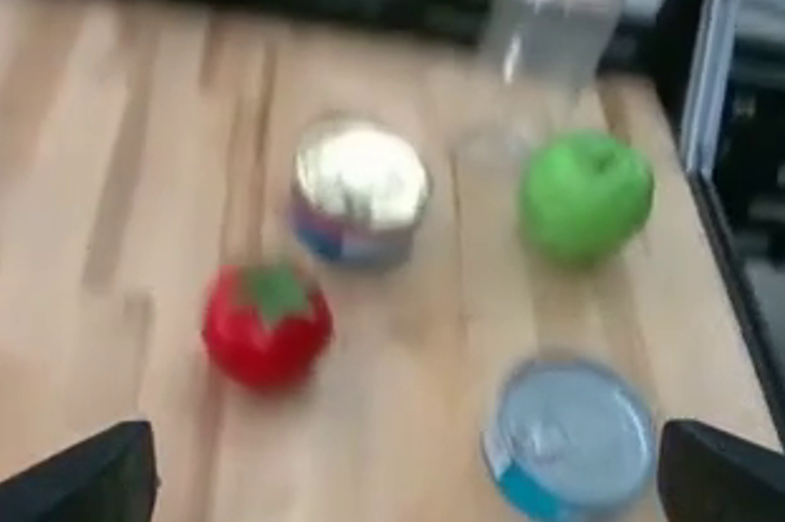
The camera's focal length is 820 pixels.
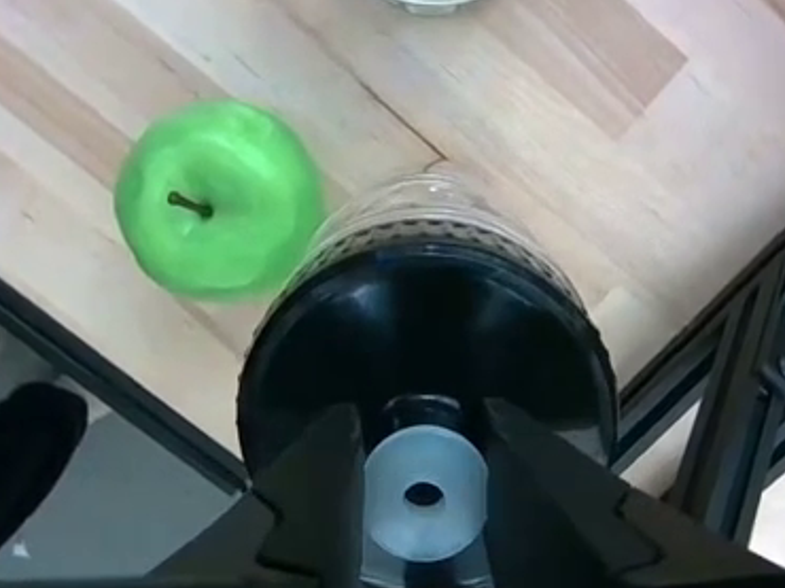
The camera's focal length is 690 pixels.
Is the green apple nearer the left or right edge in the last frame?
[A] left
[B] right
[A] left
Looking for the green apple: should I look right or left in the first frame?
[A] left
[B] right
[B] right
